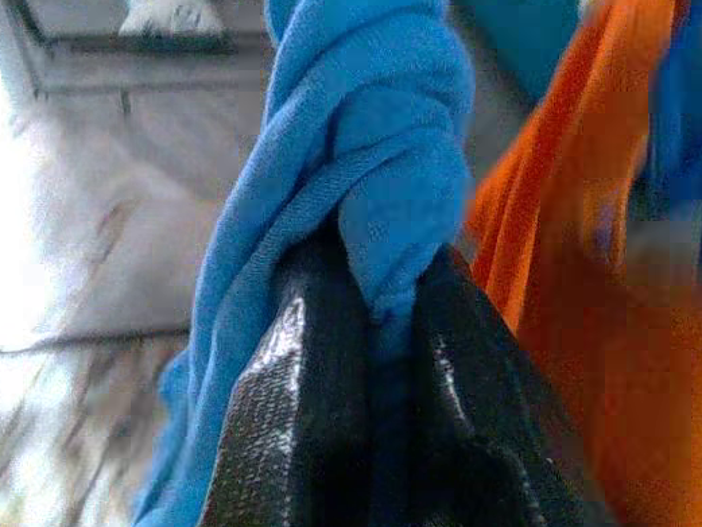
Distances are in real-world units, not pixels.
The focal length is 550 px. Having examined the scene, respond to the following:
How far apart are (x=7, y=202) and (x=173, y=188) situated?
0.296 metres

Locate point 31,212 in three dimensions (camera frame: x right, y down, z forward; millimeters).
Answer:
(-581, -93, 959)

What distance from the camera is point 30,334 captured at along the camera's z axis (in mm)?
832

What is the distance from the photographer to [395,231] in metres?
0.072

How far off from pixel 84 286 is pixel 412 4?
3.066 ft

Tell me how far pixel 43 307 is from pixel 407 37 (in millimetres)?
936

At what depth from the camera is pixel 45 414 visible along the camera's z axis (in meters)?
0.774

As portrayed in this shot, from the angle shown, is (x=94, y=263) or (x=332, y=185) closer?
(x=332, y=185)

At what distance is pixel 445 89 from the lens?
8.2 cm

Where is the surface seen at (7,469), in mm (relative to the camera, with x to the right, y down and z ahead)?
(-465, 279, 727)

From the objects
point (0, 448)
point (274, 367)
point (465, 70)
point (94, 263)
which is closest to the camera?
point (274, 367)

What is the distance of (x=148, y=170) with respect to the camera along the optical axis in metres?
1.063

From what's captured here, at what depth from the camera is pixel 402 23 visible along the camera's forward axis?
8.0 cm

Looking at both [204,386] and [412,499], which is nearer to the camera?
[412,499]

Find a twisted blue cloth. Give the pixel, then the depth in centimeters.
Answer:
(365, 121), 7.9 centimeters

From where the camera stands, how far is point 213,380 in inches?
3.76

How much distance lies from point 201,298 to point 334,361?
0.047m

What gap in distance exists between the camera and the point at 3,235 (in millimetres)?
924
